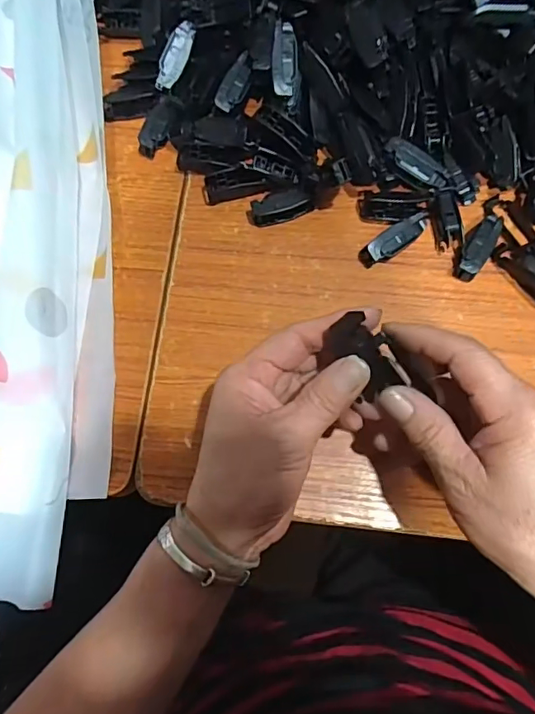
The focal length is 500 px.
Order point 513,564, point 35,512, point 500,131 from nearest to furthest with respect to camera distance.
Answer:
point 513,564 → point 35,512 → point 500,131

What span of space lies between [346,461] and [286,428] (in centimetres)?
9.0

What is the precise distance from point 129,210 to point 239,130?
0.10 m

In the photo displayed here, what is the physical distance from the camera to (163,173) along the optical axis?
387 millimetres

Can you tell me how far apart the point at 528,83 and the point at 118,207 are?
30.2 cm

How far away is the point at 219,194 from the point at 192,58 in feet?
0.35

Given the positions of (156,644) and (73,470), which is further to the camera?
(73,470)

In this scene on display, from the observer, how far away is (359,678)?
12.39 inches

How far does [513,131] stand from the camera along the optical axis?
35.6cm

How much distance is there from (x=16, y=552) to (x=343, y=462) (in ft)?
0.68

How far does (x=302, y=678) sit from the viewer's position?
1.057ft

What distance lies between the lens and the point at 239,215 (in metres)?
0.37

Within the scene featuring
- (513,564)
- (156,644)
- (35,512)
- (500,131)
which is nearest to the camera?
(513,564)

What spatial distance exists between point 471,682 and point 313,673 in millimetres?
100

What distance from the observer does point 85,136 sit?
39.7cm

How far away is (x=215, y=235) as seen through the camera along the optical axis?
37.1 centimetres

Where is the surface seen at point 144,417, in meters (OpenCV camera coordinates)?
(-0.083, 0.041, 0.337)

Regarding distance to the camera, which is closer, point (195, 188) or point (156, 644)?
point (156, 644)

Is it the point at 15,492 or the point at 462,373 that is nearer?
the point at 462,373

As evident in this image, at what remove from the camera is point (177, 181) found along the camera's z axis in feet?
1.26

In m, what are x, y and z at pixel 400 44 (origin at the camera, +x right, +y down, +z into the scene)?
(0.093, -0.217, 0.350)

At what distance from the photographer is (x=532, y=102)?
1.131 feet

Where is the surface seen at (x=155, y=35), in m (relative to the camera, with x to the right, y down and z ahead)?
(-0.088, -0.254, 0.397)
